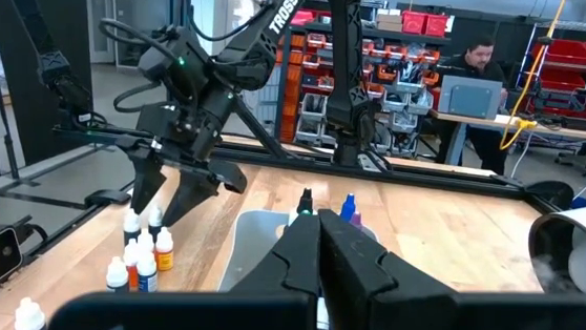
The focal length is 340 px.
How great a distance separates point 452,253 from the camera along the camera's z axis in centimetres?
47.4

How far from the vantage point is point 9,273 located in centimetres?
32.2

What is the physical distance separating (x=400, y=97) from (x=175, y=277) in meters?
2.13

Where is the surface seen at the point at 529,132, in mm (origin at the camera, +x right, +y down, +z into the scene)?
(1520, -206, 2200)

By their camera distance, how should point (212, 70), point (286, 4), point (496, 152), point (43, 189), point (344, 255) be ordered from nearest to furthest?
point (344, 255)
point (212, 70)
point (286, 4)
point (43, 189)
point (496, 152)

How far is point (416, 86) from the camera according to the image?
85.06 inches

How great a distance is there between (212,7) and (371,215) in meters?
4.27

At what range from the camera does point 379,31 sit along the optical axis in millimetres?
2103

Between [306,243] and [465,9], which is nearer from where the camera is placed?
[306,243]

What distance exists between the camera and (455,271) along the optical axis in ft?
1.43

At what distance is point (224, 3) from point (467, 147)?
128.09 inches

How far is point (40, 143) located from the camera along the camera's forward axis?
247.2 centimetres

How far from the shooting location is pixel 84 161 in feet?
8.97

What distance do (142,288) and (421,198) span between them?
505 mm

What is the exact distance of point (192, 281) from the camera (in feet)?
1.18

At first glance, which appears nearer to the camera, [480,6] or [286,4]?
[286,4]

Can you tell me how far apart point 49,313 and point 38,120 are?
2.73m

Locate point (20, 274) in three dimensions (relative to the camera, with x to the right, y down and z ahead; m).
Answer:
(-0.277, 0.111, 0.333)

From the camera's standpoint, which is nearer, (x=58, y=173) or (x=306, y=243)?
(x=306, y=243)

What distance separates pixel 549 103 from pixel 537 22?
2044 millimetres

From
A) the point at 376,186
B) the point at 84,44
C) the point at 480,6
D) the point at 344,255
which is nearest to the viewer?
the point at 344,255

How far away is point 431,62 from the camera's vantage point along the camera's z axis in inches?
85.66

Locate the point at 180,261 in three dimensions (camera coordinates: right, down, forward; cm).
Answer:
(-13.1, 11.1, 38.7)
